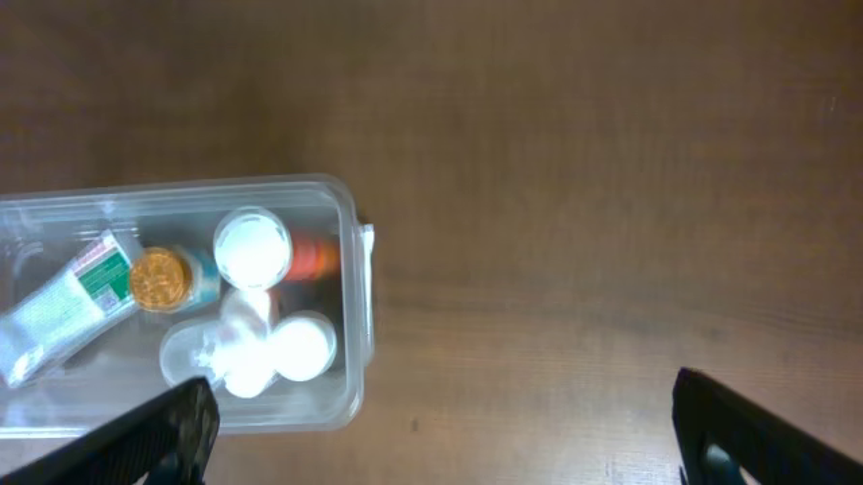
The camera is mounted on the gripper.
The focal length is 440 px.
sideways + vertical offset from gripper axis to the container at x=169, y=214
Move 20.8 cm to the left and 5.4 cm down.
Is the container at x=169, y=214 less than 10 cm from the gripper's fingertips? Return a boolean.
false
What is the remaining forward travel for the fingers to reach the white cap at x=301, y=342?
The white cap at x=301, y=342: 10.4 cm.
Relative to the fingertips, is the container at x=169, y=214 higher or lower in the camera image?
In the camera image, the container at x=169, y=214 appears higher than the fingertips.
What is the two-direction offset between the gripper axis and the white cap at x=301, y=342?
The in-plane displacement from the gripper axis to the white cap at x=301, y=342 amounts to 6.3 cm to the left and 6.5 cm down.
